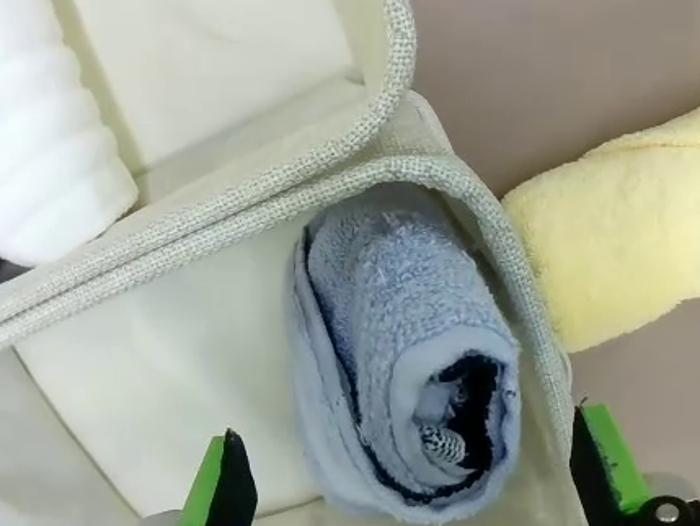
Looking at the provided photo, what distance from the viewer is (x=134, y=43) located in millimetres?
253

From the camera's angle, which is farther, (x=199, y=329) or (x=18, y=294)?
(x=199, y=329)

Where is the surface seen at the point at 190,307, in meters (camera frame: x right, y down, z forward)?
(-0.084, 0.023, 0.302)

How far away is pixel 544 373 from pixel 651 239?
91 millimetres

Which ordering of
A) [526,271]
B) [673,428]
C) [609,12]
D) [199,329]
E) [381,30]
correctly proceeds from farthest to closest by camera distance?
[673,428] → [199,329] → [609,12] → [526,271] → [381,30]

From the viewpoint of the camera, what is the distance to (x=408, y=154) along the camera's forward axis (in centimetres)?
14.0

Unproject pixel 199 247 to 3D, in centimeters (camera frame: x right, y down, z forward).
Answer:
(-3.8, -0.4, 14.6)

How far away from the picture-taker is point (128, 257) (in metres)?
0.148

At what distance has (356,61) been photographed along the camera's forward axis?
9.99 inches

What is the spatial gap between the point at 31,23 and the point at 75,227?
0.086 metres

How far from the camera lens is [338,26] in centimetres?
25.0

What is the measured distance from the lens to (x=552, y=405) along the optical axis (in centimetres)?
16.8

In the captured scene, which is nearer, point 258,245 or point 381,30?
point 381,30

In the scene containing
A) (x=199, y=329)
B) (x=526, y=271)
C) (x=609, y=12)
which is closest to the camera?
(x=526, y=271)

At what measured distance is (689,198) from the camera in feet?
0.687

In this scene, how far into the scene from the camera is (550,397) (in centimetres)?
16.6

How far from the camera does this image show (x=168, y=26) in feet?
0.821

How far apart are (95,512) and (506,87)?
335 millimetres

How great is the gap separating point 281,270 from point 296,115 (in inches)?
3.11

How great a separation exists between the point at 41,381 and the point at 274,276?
0.164 meters

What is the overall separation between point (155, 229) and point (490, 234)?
0.282 feet

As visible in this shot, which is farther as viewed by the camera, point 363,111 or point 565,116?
point 565,116

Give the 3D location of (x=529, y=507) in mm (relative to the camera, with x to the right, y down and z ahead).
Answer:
(92, 124, 274)
